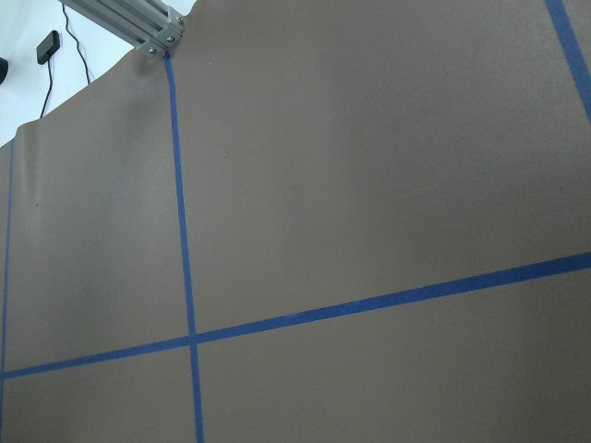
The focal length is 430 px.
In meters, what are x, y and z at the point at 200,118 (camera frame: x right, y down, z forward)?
(-0.111, -0.119, 0.497)

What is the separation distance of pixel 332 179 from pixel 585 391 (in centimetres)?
24.3

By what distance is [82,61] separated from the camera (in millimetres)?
866

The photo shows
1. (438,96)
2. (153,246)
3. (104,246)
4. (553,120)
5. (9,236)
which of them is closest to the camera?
(553,120)

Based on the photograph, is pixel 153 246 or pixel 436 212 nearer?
pixel 436 212

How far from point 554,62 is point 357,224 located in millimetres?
191

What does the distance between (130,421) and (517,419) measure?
0.398 meters

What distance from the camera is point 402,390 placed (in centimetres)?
32.9

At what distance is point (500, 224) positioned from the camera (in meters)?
0.312

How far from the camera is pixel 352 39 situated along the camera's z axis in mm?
406

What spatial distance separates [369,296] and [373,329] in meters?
0.026

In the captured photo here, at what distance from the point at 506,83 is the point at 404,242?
144 millimetres

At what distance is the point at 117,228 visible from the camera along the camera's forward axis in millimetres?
547

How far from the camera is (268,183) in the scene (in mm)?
431

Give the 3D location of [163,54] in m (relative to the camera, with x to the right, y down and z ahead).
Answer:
(-0.170, -0.214, 0.550)

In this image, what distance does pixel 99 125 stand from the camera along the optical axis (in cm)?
60.5

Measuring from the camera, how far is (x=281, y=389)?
0.385 meters

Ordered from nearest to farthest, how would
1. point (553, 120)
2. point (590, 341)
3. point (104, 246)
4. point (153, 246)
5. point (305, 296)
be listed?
point (590, 341) → point (553, 120) → point (305, 296) → point (153, 246) → point (104, 246)

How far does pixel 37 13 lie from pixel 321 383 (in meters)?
1.121

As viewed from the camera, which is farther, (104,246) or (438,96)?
(104,246)

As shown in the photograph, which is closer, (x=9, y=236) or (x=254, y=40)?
(x=254, y=40)

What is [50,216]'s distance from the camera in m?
0.636

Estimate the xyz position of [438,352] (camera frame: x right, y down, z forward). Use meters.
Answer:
(0.107, 0.099, 0.320)
